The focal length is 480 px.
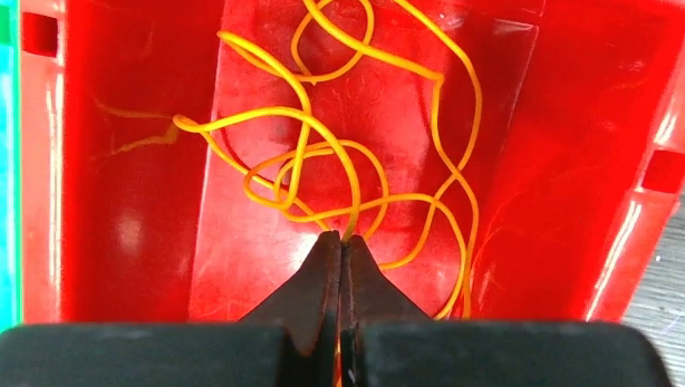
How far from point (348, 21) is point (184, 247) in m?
0.092

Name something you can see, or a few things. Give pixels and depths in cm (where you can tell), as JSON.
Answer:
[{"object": "red bin", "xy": [127, 112], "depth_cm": 10.8}, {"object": "orange-yellow cable", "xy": [343, 156]}]

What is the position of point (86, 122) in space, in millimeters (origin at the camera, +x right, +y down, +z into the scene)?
(-49, -14, 93)

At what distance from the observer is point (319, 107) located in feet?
0.515

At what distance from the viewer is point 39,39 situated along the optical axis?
83mm

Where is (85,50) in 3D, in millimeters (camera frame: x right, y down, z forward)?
(-47, -26, 88)

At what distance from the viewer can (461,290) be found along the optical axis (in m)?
0.171

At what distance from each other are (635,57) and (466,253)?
0.303 ft

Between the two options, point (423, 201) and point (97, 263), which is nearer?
point (97, 263)

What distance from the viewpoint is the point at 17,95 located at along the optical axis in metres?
0.086

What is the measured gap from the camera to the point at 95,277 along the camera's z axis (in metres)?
0.110

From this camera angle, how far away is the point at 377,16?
14.7 cm

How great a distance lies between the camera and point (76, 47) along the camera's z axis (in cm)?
8.5

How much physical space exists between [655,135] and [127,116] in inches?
4.15

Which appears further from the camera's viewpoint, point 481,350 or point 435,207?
point 435,207

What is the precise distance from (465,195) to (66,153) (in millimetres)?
118

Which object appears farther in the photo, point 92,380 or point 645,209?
point 645,209

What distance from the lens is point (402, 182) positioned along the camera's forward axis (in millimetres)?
162
